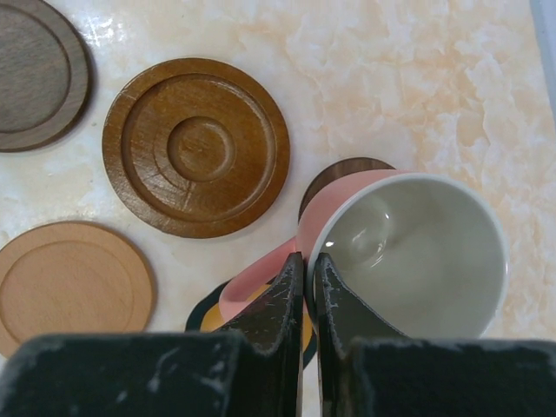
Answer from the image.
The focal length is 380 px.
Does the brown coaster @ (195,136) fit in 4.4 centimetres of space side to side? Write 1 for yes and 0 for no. 0
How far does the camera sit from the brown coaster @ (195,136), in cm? The camera is 23.1 centimetres from the brown coaster @ (195,136).
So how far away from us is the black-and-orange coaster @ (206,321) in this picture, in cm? I'd estimate 24.3 centimetres.
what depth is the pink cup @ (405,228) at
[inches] Its depth is about 7.3 inches.
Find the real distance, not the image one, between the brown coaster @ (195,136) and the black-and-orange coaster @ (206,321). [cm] It comes to 11.8 centimetres.
